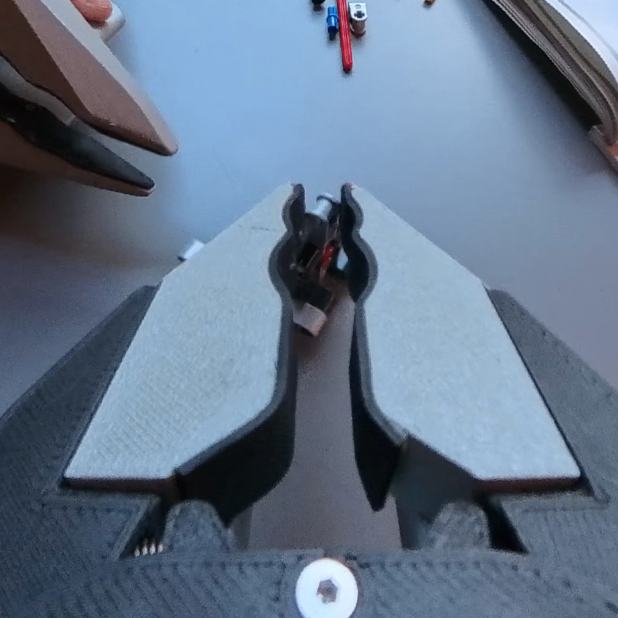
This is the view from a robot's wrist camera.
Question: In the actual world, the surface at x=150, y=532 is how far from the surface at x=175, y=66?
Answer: 8.1 inches

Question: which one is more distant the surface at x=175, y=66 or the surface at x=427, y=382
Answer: the surface at x=175, y=66

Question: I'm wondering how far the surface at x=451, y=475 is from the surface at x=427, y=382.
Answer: 0.6 inches

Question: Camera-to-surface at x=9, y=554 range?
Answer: 2.4 inches

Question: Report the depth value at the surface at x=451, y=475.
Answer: 2.7 inches

